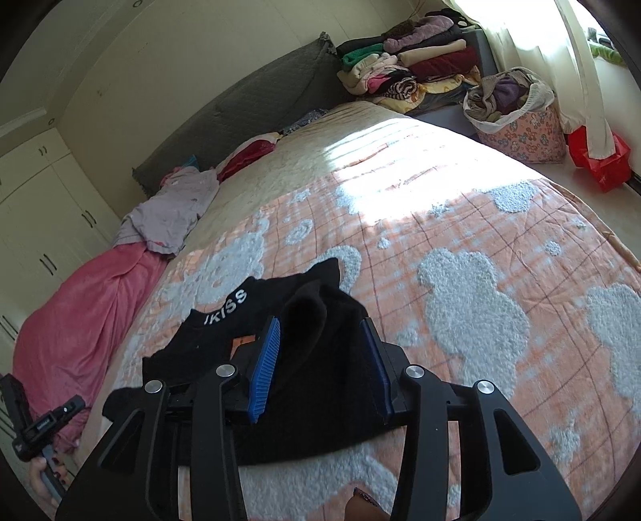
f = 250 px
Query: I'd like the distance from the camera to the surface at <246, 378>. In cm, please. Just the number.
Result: 7.6
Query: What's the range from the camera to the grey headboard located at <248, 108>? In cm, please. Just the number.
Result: 163.7
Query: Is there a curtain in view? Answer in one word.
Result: Yes
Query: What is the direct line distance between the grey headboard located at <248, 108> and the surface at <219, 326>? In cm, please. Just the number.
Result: 190.0
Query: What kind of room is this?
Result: It is a bedroom with a large bed and white cupboards.
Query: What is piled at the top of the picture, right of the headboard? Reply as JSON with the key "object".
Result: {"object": "folded clothes"}
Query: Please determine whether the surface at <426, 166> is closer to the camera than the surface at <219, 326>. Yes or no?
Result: no
